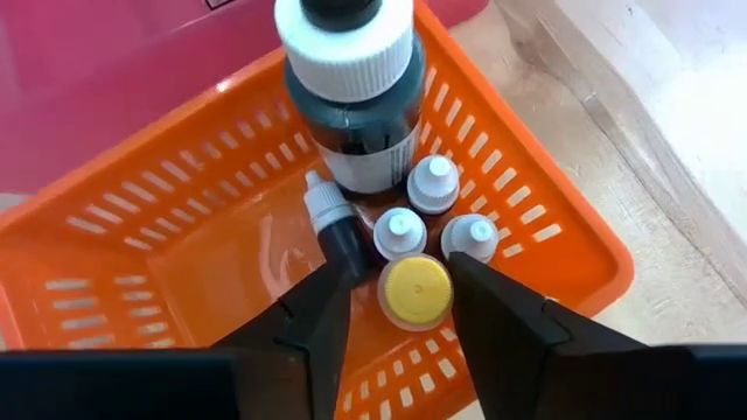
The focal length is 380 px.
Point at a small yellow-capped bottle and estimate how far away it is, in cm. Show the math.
Position in the image: (416, 291)
Edges: (415, 253), (415, 330)
Size in the image = 330 - 253 = 77 px
Actual size ≈ 1.8 cm
Distance = focal length × actual size / size in the image = 380 × 1.8 / 77 = 8.9 cm
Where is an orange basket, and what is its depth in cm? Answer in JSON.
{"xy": [154, 249], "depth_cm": 15.7}
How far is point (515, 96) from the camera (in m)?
0.17
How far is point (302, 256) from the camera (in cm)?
15.8
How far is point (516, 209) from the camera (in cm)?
12.0
